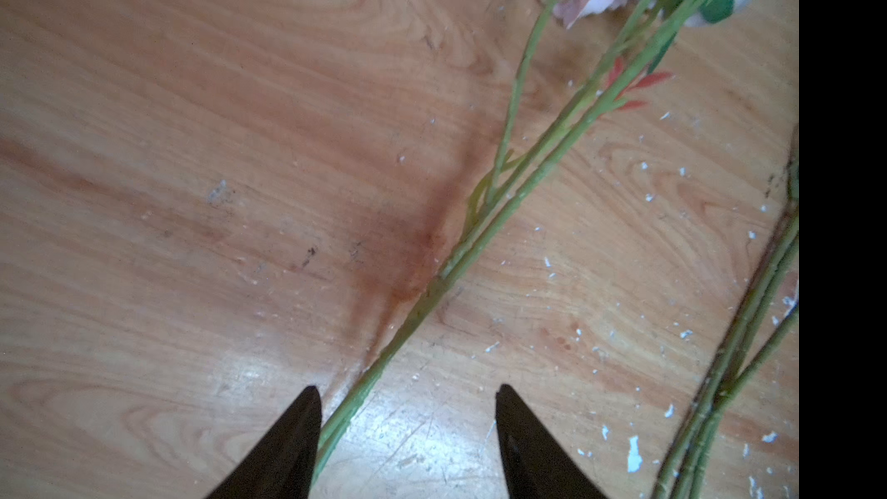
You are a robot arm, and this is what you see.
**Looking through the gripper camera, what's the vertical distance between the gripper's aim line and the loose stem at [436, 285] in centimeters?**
The tool-frame vertical offset from the gripper line to the loose stem at [436, 285] comes out to 0.3 cm up.

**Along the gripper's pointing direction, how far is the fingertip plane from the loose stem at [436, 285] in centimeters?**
The forward distance from the fingertips along the gripper's axis to the loose stem at [436, 285] is 5.8 cm.

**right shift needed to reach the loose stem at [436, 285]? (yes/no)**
Yes

